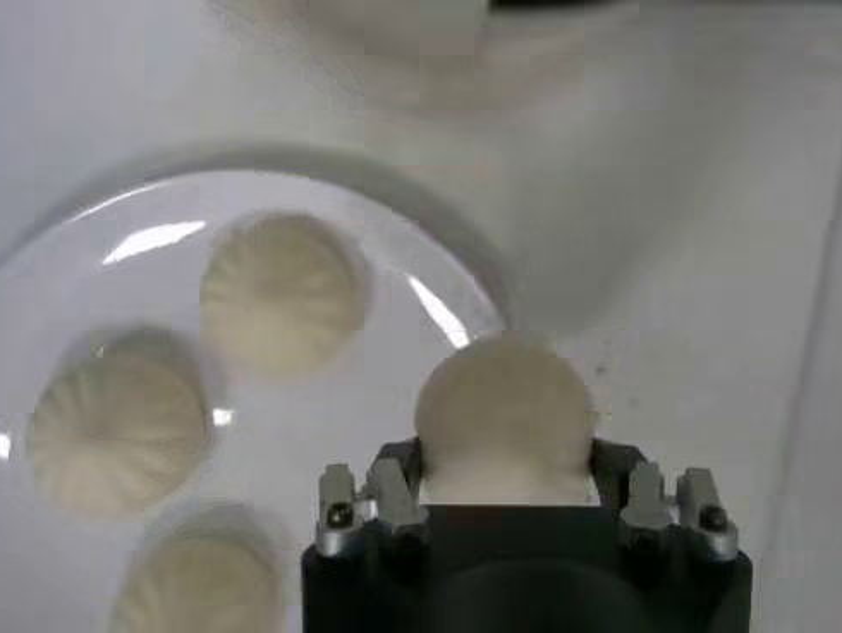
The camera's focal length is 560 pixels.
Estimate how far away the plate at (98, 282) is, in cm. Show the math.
Physical size ≈ 21.1 cm
Edges: (181, 175), (227, 528)
Apparent size = √((227 - 181)² + (528 - 175)²) = 356 px
Distance = focal length · physical size / apparent size = 560 · 21.1 / 356 = 33.2 cm
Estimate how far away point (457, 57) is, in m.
0.367
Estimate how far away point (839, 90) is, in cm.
43.2
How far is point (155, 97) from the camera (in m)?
0.329
